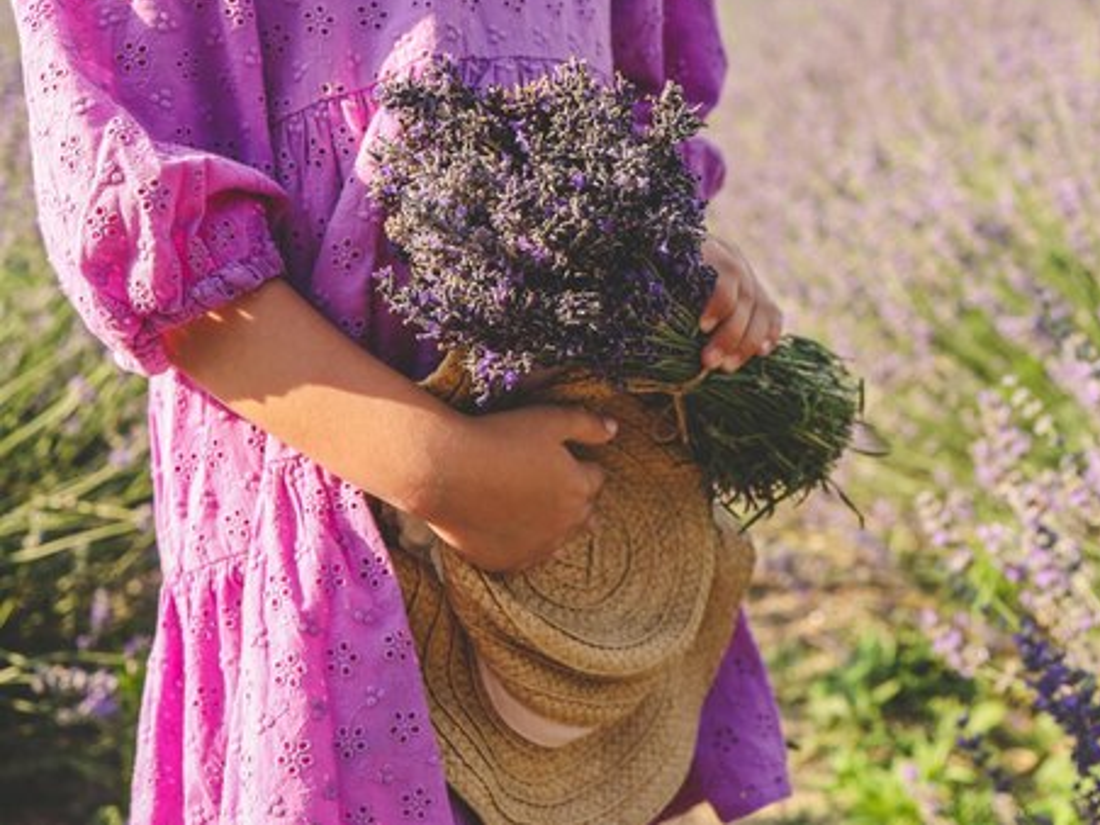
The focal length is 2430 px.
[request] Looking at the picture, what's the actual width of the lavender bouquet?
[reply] 15.2 centimeters
